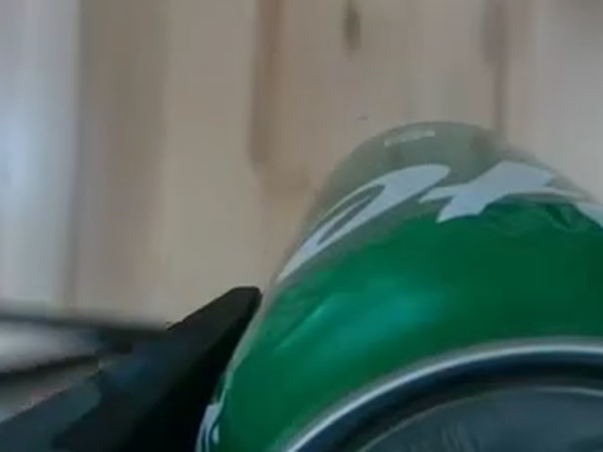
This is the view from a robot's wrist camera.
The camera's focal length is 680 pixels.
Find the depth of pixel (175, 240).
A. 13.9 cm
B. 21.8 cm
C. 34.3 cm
C
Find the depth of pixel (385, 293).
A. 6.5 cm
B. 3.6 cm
A
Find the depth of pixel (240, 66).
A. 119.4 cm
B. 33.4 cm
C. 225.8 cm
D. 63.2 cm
B
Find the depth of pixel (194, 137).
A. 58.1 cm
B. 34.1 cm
B
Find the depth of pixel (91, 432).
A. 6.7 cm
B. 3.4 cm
A
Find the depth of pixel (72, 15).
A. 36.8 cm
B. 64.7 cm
A
